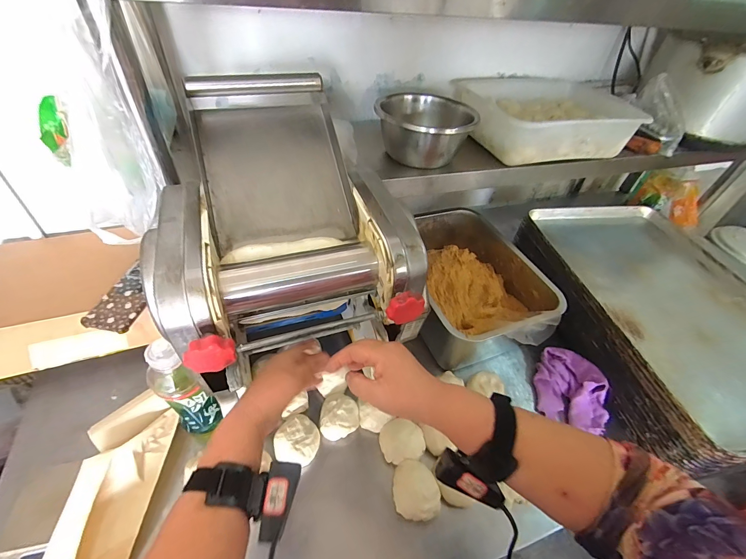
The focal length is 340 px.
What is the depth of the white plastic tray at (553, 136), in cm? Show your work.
Opposite edges: (479, 122), (651, 122)
Physical size ≈ 39.0 cm
Size in pixels = 651 - 479 = 172 px
Depth = focal length · physical size / size in pixels = 340 · 39.0 / 172 = 77.1 cm
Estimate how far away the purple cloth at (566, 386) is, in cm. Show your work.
Opposite edges: (533, 384), (608, 411)
Physical size ≈ 15.5 cm
Size in pixels = √((608 - 533)² + (411 - 384)²) = 80 px
Depth = focal length · physical size / size in pixels = 340 · 15.5 / 80 = 65.9 cm
